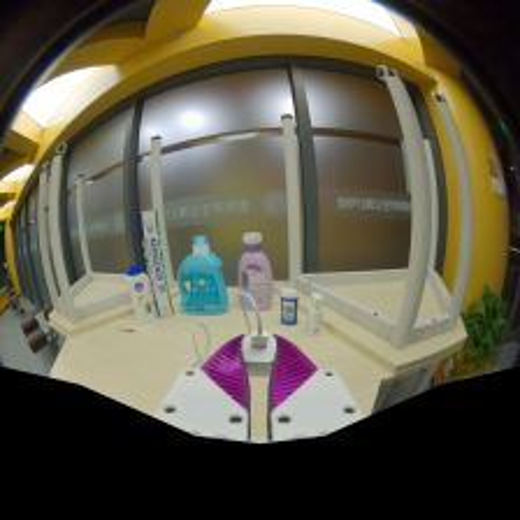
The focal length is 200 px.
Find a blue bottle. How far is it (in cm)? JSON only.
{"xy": [207, 295], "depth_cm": 68.7}
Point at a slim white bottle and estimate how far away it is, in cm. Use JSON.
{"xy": [140, 286], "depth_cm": 60.8}
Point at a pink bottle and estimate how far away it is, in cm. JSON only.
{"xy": [256, 275], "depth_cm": 68.9}
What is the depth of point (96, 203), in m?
1.026
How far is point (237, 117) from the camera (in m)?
0.842
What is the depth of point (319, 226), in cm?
90.6
